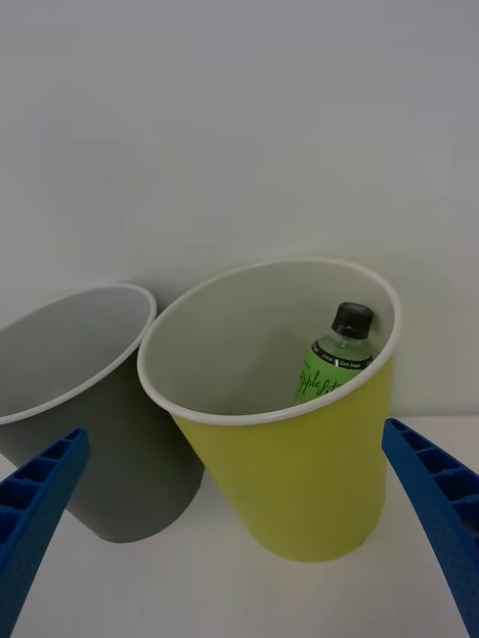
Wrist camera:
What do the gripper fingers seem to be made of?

Blue plastic

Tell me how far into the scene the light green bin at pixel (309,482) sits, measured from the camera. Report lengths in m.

0.288 metres

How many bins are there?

Two

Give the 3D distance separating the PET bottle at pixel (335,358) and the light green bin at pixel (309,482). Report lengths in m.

0.101 metres

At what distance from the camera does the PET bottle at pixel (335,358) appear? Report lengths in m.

0.336 metres

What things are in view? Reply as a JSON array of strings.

["dark gray bin", "yellow-green bin", "green bottle with black cap", "blue gripper fingers", "white wall", "white surface"]

